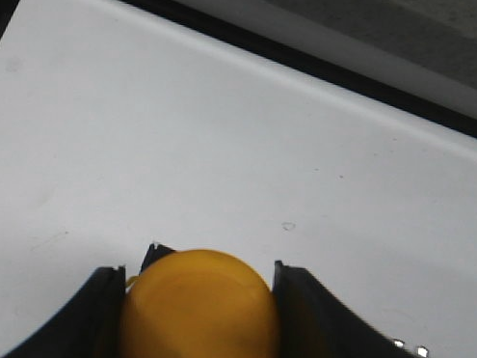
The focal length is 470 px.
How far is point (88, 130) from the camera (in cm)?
32.2
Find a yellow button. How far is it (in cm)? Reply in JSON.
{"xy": [199, 327], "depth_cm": 10.4}
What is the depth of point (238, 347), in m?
0.10
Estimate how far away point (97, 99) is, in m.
0.33
